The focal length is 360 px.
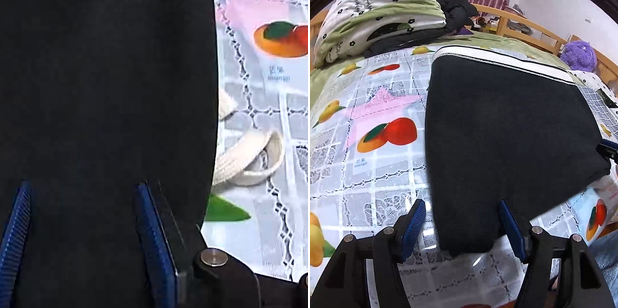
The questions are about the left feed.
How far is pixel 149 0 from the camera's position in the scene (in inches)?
6.19

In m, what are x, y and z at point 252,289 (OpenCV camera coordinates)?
(0.023, 0.031, 0.075)

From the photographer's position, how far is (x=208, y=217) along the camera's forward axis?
0.17 meters

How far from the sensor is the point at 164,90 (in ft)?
0.47

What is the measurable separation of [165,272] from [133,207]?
0.04 m

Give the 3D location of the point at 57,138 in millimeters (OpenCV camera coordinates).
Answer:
(-37, -6, 132)

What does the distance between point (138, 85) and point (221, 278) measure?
3.47 inches

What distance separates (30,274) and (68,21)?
111 mm

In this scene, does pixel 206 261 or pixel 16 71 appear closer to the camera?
pixel 206 261

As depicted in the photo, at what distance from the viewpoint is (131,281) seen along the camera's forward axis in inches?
4.45

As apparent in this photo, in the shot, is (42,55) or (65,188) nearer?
(65,188)

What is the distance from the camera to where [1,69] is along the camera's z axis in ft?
0.47

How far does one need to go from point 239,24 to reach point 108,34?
0.448ft

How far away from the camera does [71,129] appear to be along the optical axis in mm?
134

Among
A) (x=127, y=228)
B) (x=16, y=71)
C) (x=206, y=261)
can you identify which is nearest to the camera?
(x=206, y=261)

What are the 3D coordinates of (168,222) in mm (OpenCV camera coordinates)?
(4, 19, 99)

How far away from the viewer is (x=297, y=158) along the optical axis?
0.19 metres

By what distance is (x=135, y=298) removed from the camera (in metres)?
0.11

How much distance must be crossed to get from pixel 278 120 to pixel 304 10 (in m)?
0.13

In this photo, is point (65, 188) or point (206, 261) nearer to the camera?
point (206, 261)

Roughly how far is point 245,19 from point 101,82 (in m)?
0.16

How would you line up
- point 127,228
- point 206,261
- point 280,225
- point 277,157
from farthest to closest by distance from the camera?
point 277,157 > point 280,225 > point 127,228 > point 206,261

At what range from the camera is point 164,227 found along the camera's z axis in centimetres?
9.7
